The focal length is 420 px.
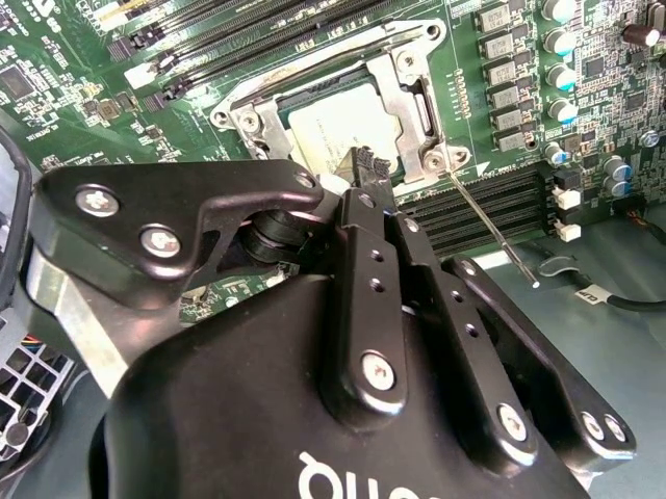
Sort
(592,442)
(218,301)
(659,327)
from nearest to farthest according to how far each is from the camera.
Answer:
(592,442) → (659,327) → (218,301)

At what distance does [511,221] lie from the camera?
213mm

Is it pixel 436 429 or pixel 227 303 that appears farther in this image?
pixel 227 303

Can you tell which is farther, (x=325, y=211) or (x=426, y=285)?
(x=325, y=211)

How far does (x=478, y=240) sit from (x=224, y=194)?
0.537ft

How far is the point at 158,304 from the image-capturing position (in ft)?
0.253

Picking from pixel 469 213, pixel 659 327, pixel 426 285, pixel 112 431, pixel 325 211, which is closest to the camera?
pixel 112 431

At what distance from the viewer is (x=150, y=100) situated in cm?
17.8

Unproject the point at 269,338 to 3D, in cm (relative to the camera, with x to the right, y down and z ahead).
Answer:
(-1.1, 1.6, 7.4)

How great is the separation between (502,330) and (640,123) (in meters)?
0.142

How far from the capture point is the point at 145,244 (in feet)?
0.246

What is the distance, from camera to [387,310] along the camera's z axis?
8.5cm

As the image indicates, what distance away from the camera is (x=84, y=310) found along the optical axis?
0.240ft

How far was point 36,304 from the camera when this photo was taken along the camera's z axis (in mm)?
81

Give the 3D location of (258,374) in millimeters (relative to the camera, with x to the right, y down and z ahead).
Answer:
(-12, 21, 67)

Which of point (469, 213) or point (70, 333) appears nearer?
point (70, 333)

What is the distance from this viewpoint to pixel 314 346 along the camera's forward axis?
0.077 m

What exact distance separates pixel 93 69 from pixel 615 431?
21.4cm

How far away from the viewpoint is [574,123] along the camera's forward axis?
0.184m

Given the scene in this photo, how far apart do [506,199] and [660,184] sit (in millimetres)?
77

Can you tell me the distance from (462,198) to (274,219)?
0.121 m

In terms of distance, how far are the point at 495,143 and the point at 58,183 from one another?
17.3 cm

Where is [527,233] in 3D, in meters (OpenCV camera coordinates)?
(0.104, -0.008, 0.218)
